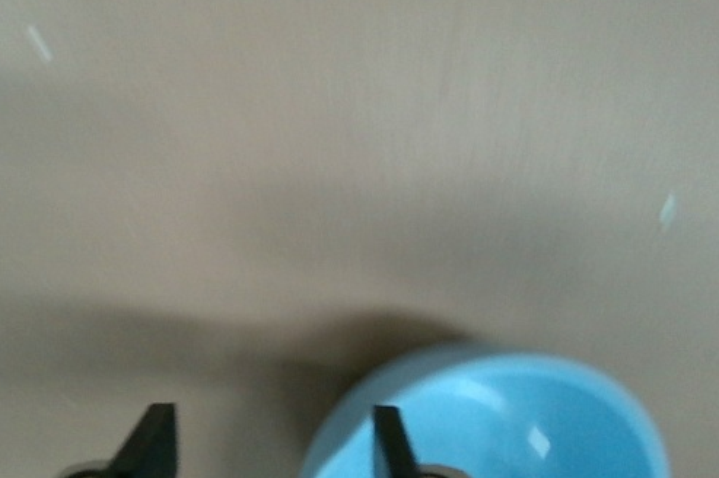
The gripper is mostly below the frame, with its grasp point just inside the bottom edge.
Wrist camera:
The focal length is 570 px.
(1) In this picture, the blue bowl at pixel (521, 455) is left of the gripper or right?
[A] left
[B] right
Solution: B
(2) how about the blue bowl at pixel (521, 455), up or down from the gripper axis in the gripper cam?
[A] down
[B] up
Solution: A
